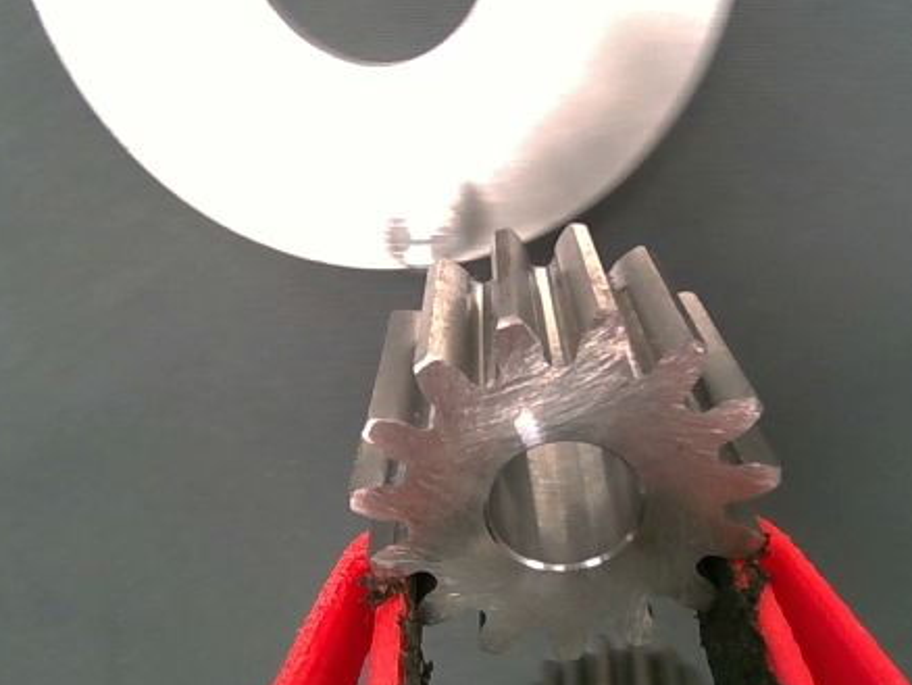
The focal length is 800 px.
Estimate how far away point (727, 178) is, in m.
0.166
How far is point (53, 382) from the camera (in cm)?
20.2
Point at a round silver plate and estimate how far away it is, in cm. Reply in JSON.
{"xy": [332, 159], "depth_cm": 16.5}
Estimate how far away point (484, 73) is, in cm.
15.5
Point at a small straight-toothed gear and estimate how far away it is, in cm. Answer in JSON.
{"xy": [594, 481], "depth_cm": 8.6}
